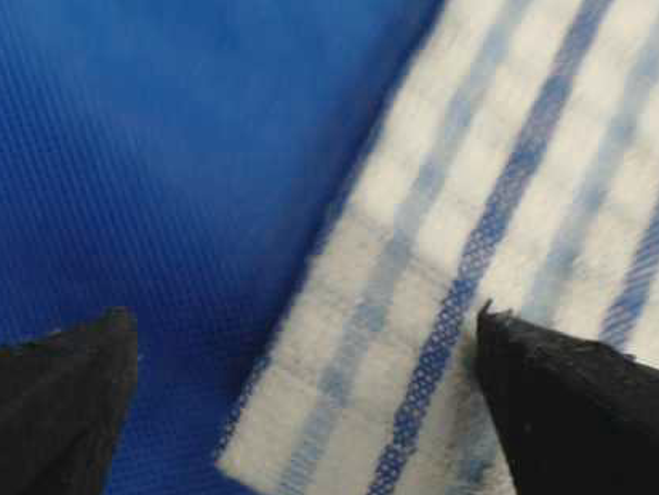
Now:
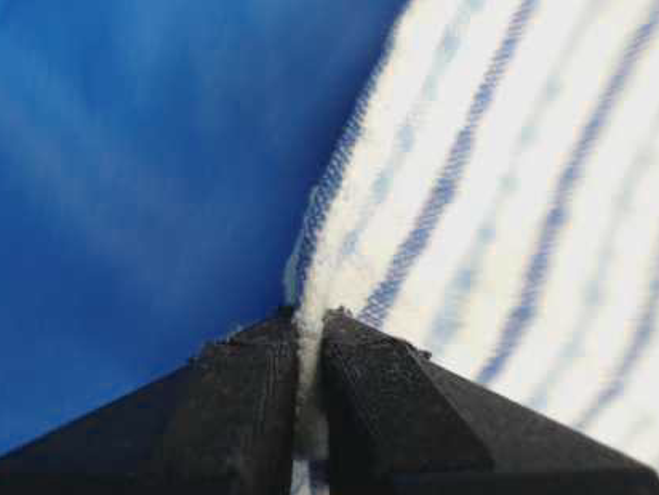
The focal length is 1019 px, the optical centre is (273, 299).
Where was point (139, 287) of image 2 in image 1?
[166, 181]
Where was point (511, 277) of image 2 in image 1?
[633, 169]
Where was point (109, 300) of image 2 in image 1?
[127, 197]
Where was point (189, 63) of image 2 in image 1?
out of view
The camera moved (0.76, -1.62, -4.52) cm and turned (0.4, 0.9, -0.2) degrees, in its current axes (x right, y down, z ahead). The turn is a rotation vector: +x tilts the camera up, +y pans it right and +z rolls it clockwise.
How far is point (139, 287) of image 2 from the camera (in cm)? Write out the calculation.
In image 1: (166, 181)
Lens distortion: small
With the camera's turn undone = (166, 181) rotated by (-0.4, -0.9, 0.2) degrees = (150, 188)
Shift in y = 188 - 287 = -99 px
Pixels from centre = 188 - 299 = -111 px
Depth = (focal length * move down - pixels from centre * move ahead) / shift = (1019 * (-1.62) - (-111) * (-4.52)) / (-99) = (-1650.78 - 501.72) / (-99) = -2152.5 / (-99) = 21.7 cm
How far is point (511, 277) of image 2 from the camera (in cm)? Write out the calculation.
In image 1: (633, 169)
Lens distortion: small
With the camera's turn undone = (633, 169) rotated by (-0.4, -0.9, 0.2) degrees = (615, 178)
Shift in x = 615 - 511 = 104 px
Pixels from centre = 615 - 273 = 342 px
Depth = (focal length * move right - pixels from centre * move ahead) / shift = (1019 * 0.76 - 342 * (-4.52)) / 104 = (774.44 - (-1545.84)) / 104 = 2320.28 / 104 = 22.3 cm
